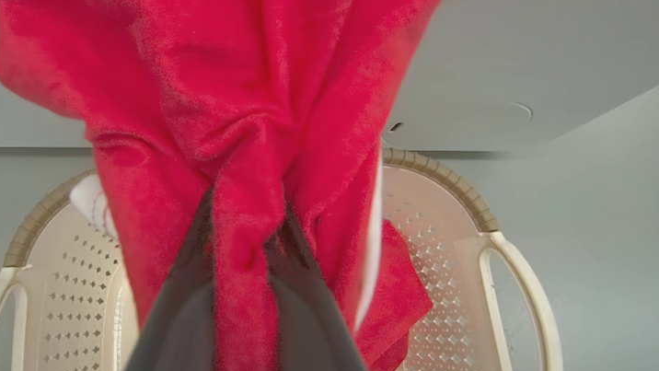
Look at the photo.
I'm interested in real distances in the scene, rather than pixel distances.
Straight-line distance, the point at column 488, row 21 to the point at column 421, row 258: sixteen centimetres.
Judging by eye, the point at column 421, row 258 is thirty-one centimetres from the camera.
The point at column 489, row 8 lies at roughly twenty centimetres from the camera.
